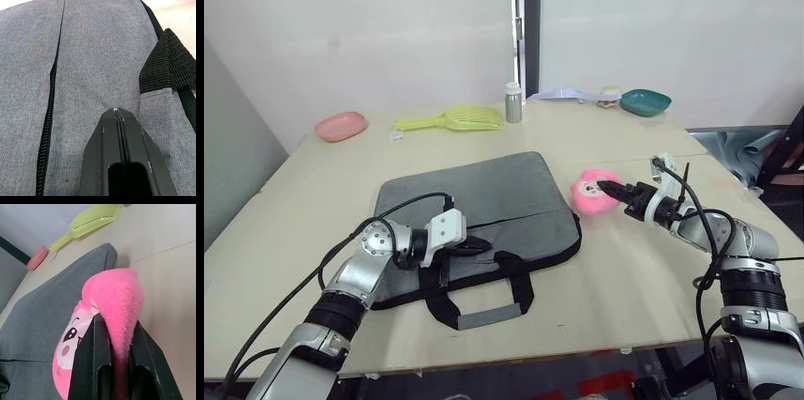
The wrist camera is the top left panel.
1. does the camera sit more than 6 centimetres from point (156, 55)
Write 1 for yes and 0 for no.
1
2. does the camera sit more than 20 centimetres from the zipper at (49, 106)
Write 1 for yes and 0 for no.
0
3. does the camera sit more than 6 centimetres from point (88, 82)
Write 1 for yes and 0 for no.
1
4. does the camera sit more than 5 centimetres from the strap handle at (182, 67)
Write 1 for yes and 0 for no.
1
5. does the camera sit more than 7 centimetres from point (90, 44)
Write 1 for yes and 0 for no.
1
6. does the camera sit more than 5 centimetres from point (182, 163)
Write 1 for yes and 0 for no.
1
